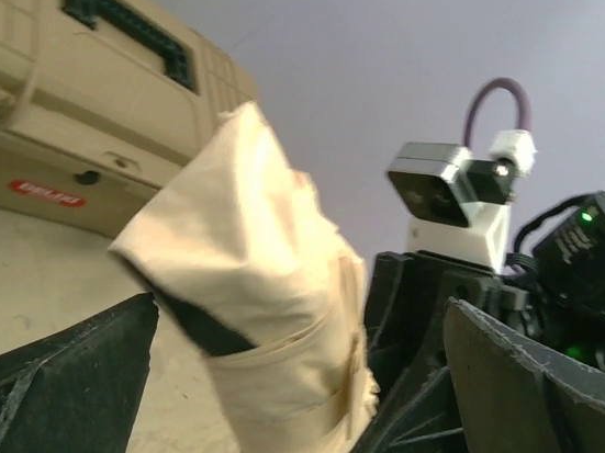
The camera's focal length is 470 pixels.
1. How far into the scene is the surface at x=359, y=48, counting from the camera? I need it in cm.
81
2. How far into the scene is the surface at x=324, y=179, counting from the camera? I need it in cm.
87
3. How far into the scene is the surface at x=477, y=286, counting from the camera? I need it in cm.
21
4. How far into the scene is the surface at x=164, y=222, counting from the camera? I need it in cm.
14
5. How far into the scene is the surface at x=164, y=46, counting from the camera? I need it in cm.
54
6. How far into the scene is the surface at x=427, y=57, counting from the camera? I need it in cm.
76
